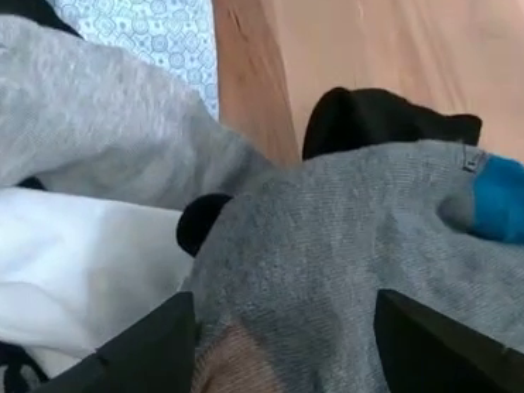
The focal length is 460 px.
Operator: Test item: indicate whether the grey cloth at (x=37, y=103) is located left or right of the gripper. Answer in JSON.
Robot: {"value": "left"}
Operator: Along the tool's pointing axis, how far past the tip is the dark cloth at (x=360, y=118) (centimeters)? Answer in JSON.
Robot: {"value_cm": 7.9}
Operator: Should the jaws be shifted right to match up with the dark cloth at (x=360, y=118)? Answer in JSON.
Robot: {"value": true}
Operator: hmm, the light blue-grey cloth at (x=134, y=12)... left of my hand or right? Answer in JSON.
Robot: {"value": "left"}
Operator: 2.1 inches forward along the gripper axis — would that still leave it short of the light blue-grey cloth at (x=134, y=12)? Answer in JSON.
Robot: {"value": true}
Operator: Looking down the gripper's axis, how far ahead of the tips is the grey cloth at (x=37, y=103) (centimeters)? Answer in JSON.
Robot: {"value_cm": 4.3}
